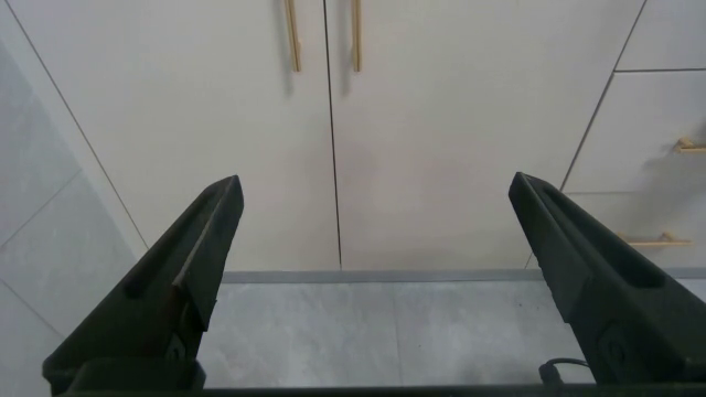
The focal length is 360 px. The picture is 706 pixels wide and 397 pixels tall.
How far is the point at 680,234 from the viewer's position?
0.728m

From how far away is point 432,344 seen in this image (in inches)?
30.31

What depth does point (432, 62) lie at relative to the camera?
49.5 cm

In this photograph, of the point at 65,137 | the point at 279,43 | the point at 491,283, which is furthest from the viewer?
the point at 491,283

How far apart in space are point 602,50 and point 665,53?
90 millimetres

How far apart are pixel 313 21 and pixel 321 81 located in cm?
7.9

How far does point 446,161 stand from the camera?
603mm

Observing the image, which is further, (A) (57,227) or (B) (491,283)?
(B) (491,283)

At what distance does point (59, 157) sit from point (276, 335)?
522 mm

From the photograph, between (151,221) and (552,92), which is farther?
(151,221)

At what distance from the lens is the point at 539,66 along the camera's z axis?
19.73 inches

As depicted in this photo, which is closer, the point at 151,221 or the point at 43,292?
the point at 43,292

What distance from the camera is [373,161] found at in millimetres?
601

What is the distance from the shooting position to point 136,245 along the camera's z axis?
0.723 metres

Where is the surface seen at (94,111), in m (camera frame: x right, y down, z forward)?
(-0.385, -0.136, 0.535)

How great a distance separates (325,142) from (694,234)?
77.5 cm

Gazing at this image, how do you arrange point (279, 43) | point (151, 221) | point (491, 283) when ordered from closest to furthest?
point (279, 43) → point (151, 221) → point (491, 283)

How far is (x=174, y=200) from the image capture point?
65.1cm

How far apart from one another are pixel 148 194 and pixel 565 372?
87.2cm

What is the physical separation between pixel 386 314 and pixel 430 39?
1.930 feet

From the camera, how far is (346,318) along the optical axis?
82.1 centimetres

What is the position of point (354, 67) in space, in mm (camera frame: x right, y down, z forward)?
(4, -183, 489)

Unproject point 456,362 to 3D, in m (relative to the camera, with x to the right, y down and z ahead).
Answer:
(0.215, 0.329, 0.738)
